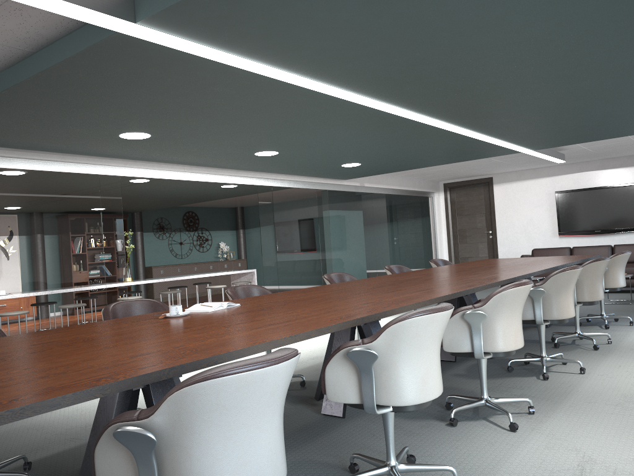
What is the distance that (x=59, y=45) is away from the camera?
277cm

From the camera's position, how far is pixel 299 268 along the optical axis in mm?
7825

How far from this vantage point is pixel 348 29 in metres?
2.60

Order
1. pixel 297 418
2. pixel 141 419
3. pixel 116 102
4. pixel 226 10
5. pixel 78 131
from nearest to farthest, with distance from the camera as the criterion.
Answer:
1. pixel 141 419
2. pixel 226 10
3. pixel 297 418
4. pixel 116 102
5. pixel 78 131

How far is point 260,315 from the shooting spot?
264cm

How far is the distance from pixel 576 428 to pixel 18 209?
4.60 metres

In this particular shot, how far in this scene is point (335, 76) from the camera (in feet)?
10.9

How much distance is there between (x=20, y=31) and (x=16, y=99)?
699mm

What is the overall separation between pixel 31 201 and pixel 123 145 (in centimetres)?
96

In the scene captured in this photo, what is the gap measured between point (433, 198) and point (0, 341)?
9.79 metres

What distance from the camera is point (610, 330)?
5.44 metres

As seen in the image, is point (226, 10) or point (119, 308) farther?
point (119, 308)

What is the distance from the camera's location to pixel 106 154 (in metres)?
5.26

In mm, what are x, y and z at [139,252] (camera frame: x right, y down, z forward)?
(-3952, 324, 12232)

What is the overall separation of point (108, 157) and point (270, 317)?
357 centimetres

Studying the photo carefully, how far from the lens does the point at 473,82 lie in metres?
3.64

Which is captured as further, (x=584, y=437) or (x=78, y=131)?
(x=78, y=131)

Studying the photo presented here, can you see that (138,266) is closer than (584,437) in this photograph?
No

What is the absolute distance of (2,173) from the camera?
4740 millimetres

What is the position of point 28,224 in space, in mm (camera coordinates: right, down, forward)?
(-2566, -124, 4889)

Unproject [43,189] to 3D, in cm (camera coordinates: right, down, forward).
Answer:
(-250, -44, 501)

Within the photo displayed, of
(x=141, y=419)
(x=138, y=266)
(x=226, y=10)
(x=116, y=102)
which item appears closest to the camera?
(x=141, y=419)

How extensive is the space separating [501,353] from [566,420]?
0.50m
